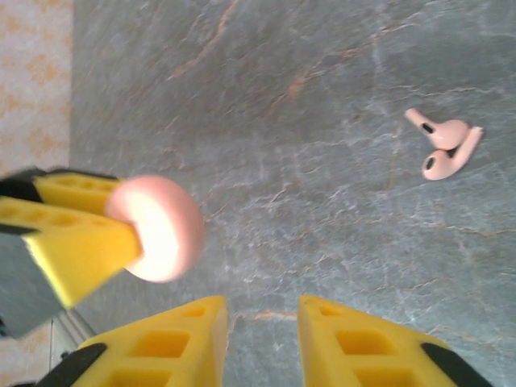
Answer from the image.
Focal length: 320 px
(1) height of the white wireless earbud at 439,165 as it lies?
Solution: 0.016 m.
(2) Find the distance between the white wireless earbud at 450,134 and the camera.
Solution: 0.152 m.
